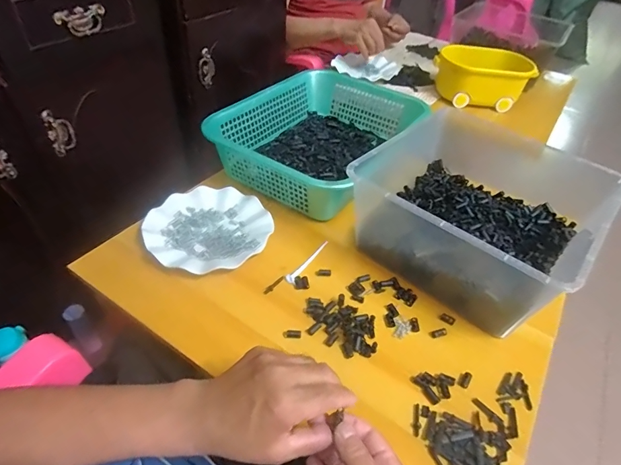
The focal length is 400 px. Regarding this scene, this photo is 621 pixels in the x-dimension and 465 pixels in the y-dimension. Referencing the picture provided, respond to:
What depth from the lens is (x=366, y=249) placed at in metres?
0.59

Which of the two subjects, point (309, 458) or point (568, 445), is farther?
point (568, 445)

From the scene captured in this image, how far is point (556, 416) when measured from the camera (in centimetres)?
112.8

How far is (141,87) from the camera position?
0.85m

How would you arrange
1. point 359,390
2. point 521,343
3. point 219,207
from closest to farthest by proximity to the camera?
point 359,390
point 521,343
point 219,207

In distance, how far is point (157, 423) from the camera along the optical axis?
0.33m

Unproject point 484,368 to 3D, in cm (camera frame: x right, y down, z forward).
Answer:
(21.1, 16.5, 48.1)

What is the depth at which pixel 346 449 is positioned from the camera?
1.093 feet

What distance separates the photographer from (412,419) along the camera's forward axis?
0.43 m

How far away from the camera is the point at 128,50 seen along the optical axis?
77.0 centimetres

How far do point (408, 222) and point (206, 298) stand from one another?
0.32 meters

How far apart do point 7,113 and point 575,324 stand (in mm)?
1512

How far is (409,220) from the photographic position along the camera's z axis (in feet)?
1.99

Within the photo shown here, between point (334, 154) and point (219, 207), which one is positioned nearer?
point (219, 207)

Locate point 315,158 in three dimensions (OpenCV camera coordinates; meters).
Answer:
(0.009, -0.137, 0.740)

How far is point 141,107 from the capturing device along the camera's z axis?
0.89 m

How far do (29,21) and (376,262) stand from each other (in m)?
0.65

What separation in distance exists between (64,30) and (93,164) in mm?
311

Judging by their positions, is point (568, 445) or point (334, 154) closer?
point (334, 154)

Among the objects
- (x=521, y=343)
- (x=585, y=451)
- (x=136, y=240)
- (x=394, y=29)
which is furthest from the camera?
(x=394, y=29)

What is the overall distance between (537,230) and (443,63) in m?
0.58

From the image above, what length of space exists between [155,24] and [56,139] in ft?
0.96

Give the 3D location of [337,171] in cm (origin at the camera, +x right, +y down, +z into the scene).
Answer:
(4.9, -11.2, 72.1)
